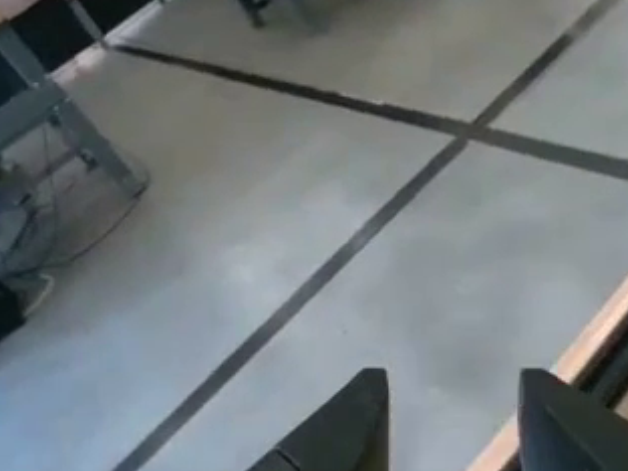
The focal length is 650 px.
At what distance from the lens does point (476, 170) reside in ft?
6.435

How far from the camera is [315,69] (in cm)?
303.4

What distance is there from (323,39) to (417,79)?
863mm

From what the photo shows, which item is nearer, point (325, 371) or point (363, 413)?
point (363, 413)

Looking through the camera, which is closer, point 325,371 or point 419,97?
point 325,371

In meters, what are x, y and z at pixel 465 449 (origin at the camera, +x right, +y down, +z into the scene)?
(0.318, 0.449, 1.308)

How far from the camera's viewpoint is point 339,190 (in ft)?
7.338

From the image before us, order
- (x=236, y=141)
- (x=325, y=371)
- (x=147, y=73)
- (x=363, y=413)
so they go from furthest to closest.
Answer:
1. (x=147, y=73)
2. (x=236, y=141)
3. (x=325, y=371)
4. (x=363, y=413)

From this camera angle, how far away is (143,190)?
2929 mm

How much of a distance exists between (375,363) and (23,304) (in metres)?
1.655

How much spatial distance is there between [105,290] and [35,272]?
50.4 centimetres

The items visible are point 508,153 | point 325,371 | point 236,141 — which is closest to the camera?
point 325,371

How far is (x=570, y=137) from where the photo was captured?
1.868 metres

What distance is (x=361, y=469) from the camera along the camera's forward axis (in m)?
0.068

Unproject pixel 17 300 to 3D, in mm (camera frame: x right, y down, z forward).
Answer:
(-1111, 254, 2613)

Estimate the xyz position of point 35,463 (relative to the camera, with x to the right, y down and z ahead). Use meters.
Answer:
(-0.798, 0.662, 1.944)

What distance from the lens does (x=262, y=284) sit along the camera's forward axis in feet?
6.716

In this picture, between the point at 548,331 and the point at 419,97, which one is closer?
the point at 548,331

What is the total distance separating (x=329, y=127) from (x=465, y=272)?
109.2 cm

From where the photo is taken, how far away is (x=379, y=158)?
2.269 m

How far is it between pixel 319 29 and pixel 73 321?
1849 millimetres

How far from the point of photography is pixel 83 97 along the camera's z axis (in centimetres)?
420.7

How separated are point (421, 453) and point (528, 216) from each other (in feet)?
2.385
